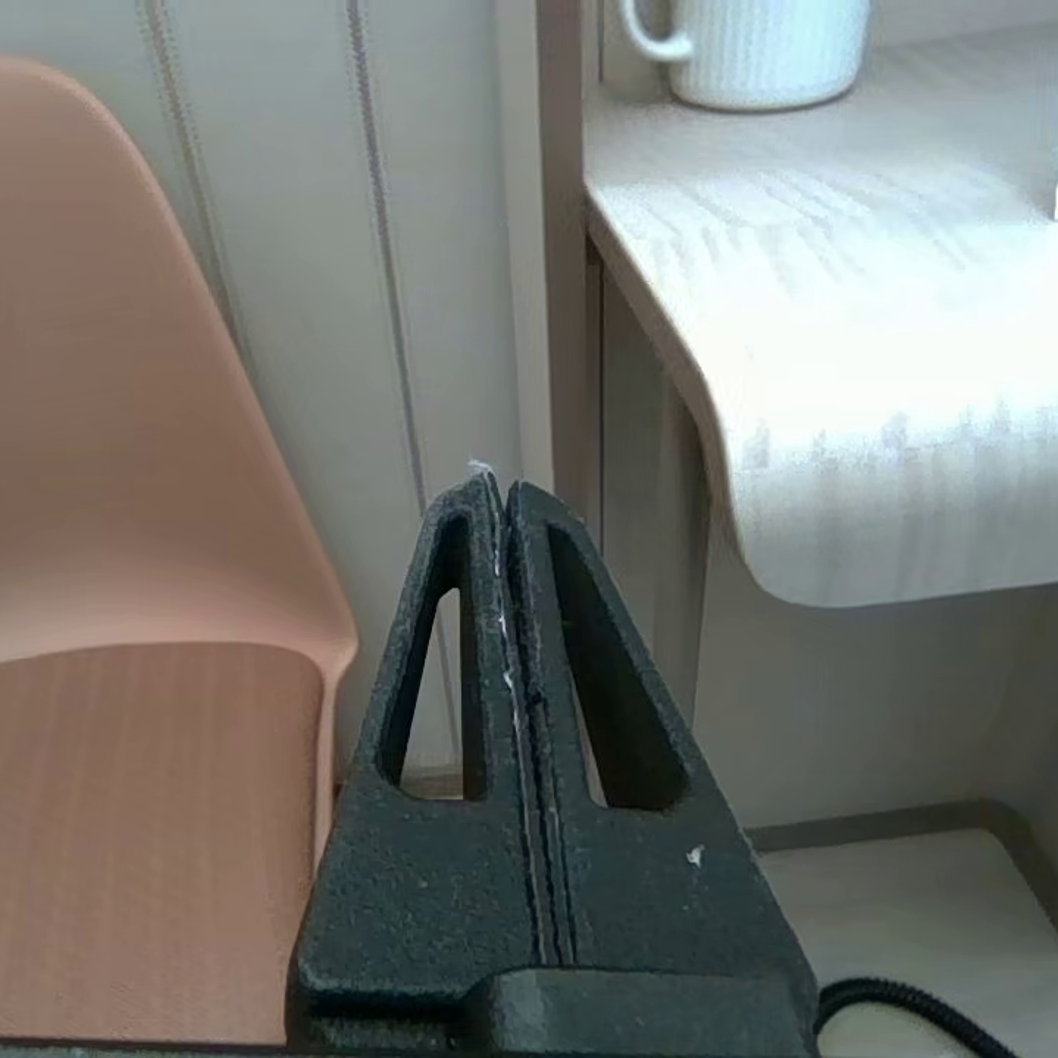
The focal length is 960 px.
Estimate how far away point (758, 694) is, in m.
0.788
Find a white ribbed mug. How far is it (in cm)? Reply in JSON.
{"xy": [758, 53], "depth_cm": 40.8}
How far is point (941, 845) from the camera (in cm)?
84.8
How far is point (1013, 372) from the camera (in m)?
0.246
